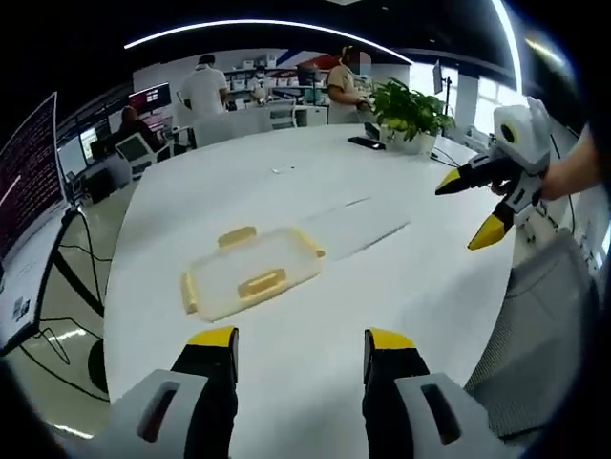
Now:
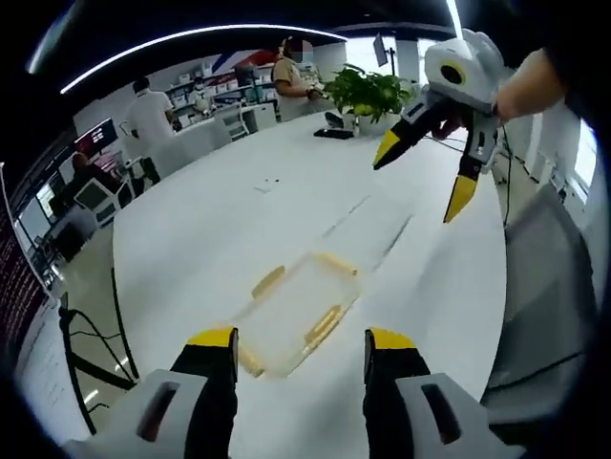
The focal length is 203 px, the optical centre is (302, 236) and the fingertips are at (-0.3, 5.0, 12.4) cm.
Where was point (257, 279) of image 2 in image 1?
[227, 231]
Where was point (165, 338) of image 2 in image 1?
[138, 266]
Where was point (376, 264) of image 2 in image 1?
[348, 253]
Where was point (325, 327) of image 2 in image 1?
[263, 287]
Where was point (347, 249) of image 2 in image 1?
[324, 233]
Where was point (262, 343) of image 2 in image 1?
[202, 287]
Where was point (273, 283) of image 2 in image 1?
[241, 240]
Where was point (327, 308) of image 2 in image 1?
[270, 269]
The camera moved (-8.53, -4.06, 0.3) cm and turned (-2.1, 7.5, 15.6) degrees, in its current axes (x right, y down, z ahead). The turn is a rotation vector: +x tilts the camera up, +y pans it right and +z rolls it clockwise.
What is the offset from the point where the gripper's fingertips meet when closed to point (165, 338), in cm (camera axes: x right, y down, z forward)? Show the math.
In image 1: (138, 266)
Lens distortion: too large to triangulate
Depth by eye ≈ 23.5 cm
Right of the camera ≈ -21.5 cm
Down from the camera ≈ 16.1 cm
Offset = (right, down, depth) − fingertips = (-21.5, 16.1, 23.5) − (-0.3, 5.0, 12.4) = (-21.2, 11.1, 11.1) cm
Between the fingers? no
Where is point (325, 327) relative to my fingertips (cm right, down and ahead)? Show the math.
In image 1: (263, 287)
Lens distortion: small
Without the rotation = (263, 287) rotated by (2.1, -7.5, -15.6) degrees = (250, 293)
Disparity in x = 250 − 325 = -75 px
Pixels from centre = 250 − 302 = -52 px
Depth = (focal length × move right − pixels from centre × move ahead) ÷ disparity = (203 × (-8.53) − (-52) × 0.3) ÷ (-75) = (-1731.59 − (-15.6)) ÷ (-75) = -1715.99 ÷ (-75) = 22.9 cm
Right of the camera ≈ 2.8 cm
Down from the camera ≈ 11.0 cm
Offset = (right, down, depth) − fingertips = (2.8, 11.0, 22.9) − (-0.3, 5.0, 12.4) = (3.1, 6.0, 10.5) cm
Between the fingers? no
